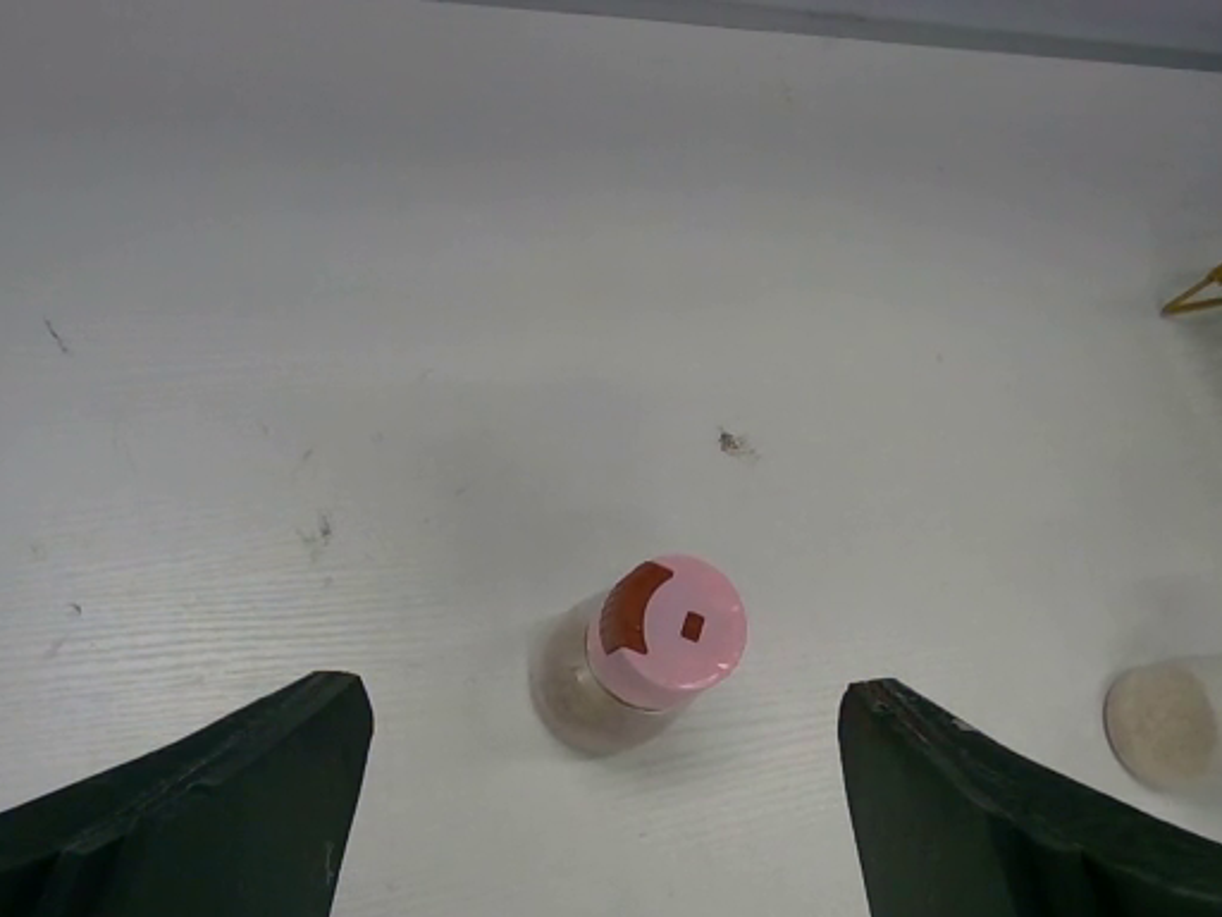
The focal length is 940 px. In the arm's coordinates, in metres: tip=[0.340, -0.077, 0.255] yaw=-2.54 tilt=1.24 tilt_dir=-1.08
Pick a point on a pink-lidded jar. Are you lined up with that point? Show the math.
Pink-lidded jar: pixel (614, 669)
Going straight down, the gripper lands at: (440, 827)
Error right in the picture ≈ 0.042 m
Error up in the picture ≈ 0.042 m
Picture right, in the arm's axes = (cos(yaw), sin(yaw)) = (cos(-2.54), sin(-2.54)) = (-0.824, -0.566)
Picture up, in the arm's axes = (-sin(yaw), cos(yaw)) = (0.566, -0.824)
Move = error right × picture right + error up × picture up = 0.042 × (-0.824, -0.566) + 0.042 × (0.566, -0.824) = (-0.011, -0.058) m
Target = tip + move = (0.340, -0.077) + (-0.011, -0.058) = (0.329, -0.135) m
Length of the move = √((-0.011)² + (-0.058)²) = 0.059 m
Lined up (within 0.02 m)? 0.059 ≥ 0.02, so no
